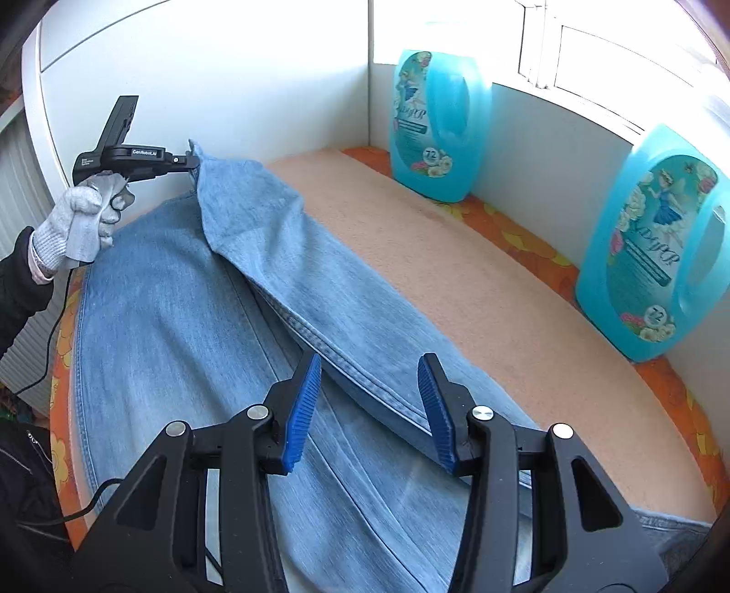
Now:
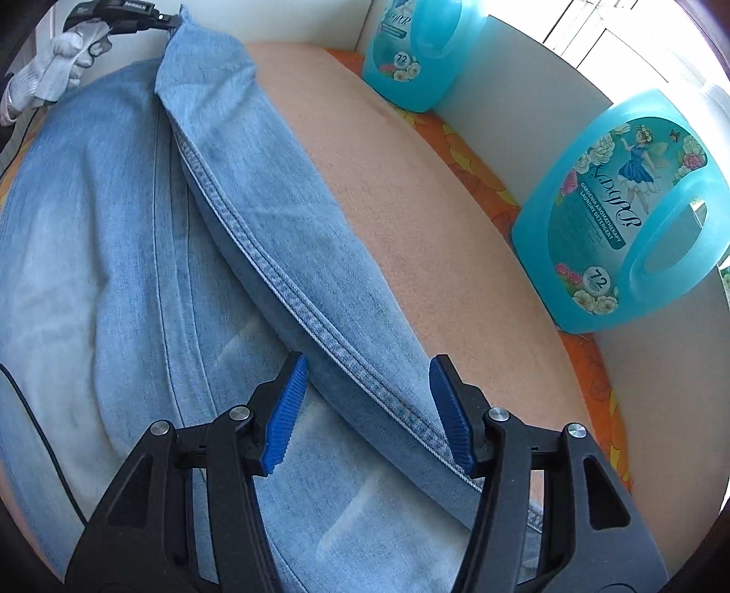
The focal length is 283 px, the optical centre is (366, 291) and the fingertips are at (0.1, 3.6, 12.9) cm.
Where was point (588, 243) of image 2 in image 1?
[642, 289]
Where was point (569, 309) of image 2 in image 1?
[638, 345]
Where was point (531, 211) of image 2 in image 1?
[589, 273]
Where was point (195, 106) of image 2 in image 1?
[263, 257]
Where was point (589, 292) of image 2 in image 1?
[651, 327]
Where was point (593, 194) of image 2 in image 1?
[637, 247]
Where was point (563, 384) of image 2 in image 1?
[641, 401]
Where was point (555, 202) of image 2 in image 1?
[607, 263]
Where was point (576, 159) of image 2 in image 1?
[616, 217]
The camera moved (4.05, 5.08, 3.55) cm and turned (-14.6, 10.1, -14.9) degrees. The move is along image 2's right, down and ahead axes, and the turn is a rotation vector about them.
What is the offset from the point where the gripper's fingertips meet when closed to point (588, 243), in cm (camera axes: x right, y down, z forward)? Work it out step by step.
In image 1: (642, 289)
Lens distortion: too large to triangulate
Estimated depth ≈ 17.0 cm
Right of the camera ≈ 17.6 cm
Down from the camera ≈ -3.8 cm
From the fingertips = (right, down, depth) − fingertips = (17.6, -3.8, 17.0) − (0.1, 3.6, 12.9) = (17.5, -7.4, 4.1) cm
If I closed now, would that point be between the fingertips? no
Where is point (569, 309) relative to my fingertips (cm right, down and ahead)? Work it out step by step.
In image 1: (638, 345)
Lens distortion: too large to triangulate
Estimated depth ≈ 20.7 cm
Right of the camera ≈ 18.4 cm
Down from the camera ≈ 1.7 cm
From the fingertips = (right, down, depth) − fingertips = (18.4, 1.7, 20.7) − (0.1, 3.6, 12.9) = (18.3, -1.9, 7.8) cm
If I closed now, would that point be between the fingertips? no
